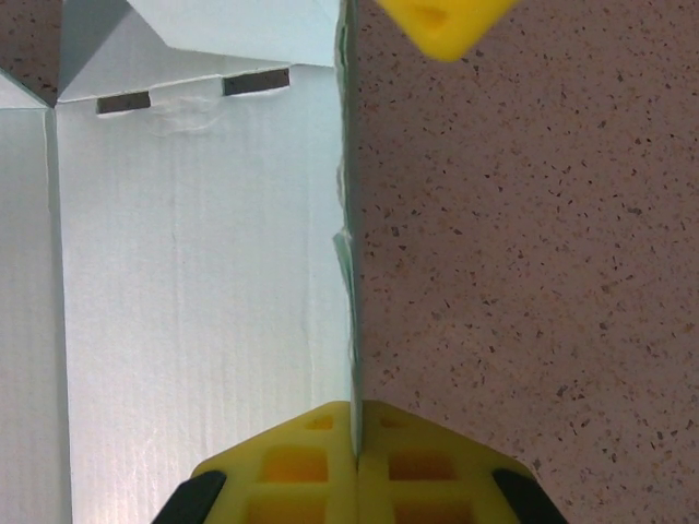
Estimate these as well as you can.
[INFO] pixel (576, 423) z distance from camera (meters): 0.179
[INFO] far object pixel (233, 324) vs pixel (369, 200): pixel (369, 200)
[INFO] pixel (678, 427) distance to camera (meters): 0.185
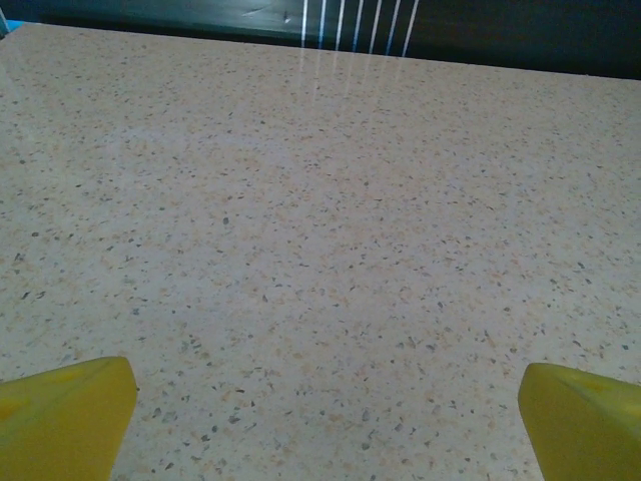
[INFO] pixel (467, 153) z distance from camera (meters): 0.296
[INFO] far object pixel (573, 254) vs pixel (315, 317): pixel (573, 254)
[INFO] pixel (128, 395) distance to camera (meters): 0.092
